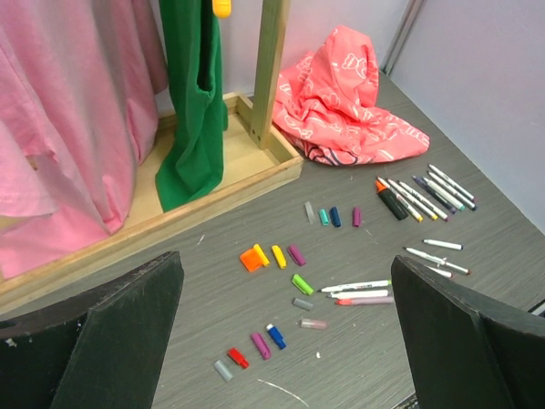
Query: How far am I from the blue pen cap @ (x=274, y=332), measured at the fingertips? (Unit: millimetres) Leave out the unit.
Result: 415
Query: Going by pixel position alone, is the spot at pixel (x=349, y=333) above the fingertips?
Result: no
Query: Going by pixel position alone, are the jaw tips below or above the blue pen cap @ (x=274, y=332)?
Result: above
